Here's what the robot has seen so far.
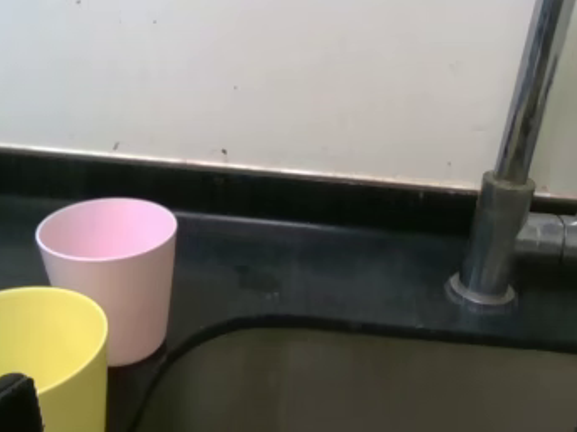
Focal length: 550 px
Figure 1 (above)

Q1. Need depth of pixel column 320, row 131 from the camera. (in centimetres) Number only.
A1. 48.5

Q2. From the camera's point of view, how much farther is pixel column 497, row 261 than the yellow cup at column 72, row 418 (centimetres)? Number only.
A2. 17.3

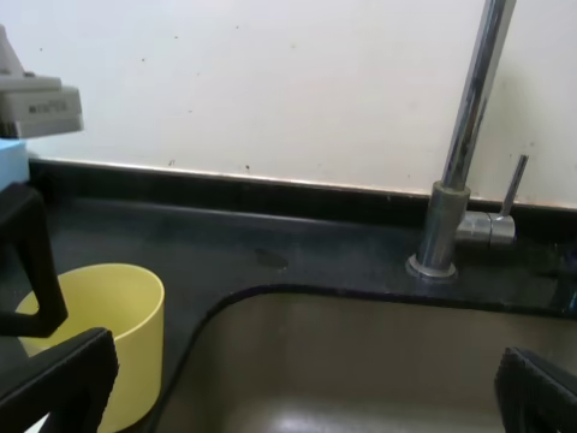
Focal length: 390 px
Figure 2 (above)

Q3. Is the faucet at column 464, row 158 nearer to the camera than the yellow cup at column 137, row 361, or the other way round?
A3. yellow cup

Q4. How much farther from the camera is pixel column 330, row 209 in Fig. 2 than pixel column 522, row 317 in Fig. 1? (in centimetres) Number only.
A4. 9.8

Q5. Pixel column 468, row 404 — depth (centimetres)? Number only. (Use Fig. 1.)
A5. 39.5

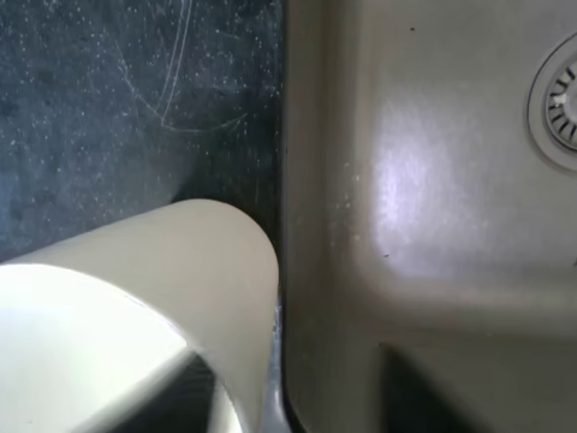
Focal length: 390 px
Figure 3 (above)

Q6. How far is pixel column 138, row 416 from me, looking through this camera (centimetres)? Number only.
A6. 6.4

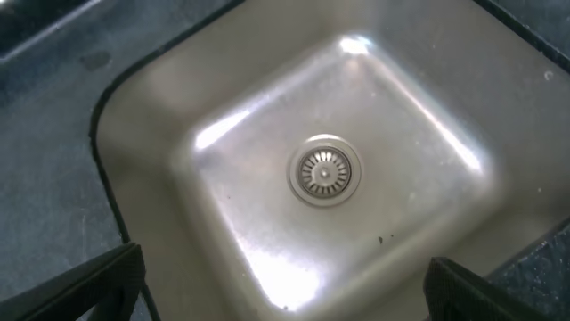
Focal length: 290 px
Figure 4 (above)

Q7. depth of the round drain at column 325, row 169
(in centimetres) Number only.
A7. 44.6

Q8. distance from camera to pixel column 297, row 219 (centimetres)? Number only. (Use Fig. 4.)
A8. 43.0

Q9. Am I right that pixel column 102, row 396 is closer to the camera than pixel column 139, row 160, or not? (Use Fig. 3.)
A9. Yep.

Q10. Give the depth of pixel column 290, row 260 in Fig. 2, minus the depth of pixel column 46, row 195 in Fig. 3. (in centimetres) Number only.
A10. 25.2

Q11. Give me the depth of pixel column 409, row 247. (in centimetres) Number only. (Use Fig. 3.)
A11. 33.0

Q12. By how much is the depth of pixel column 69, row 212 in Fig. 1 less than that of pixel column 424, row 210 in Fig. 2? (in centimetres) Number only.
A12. 14.0

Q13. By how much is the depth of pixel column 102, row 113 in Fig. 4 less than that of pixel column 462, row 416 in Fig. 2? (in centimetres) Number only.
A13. 9.2

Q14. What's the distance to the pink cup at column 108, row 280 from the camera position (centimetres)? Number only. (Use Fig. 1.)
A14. 29.5

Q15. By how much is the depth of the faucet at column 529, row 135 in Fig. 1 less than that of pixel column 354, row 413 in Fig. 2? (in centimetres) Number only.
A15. 6.1

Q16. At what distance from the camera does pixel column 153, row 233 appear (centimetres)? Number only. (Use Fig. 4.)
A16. 32.1

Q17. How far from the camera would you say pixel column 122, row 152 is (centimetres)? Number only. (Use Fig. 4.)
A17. 35.4

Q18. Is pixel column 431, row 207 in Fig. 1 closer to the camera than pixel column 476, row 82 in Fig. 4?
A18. Nope.

